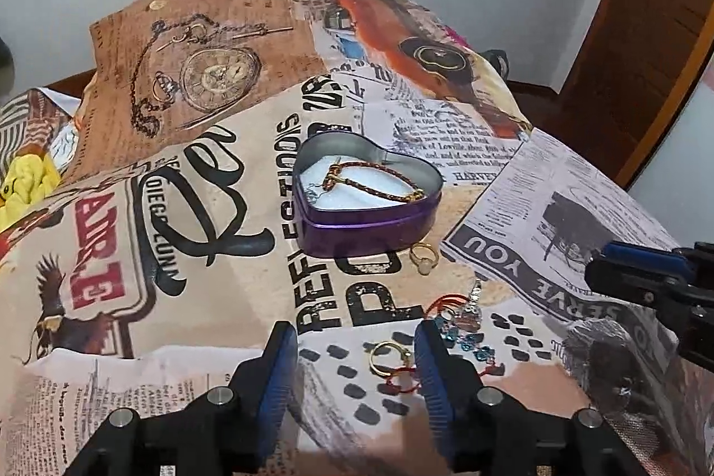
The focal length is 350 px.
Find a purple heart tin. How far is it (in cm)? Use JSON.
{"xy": [327, 233], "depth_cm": 18.8}
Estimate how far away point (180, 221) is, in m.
0.222
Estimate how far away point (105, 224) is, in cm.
19.4
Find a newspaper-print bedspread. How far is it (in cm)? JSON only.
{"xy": [131, 291], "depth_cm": 18.1}
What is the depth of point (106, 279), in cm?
17.5
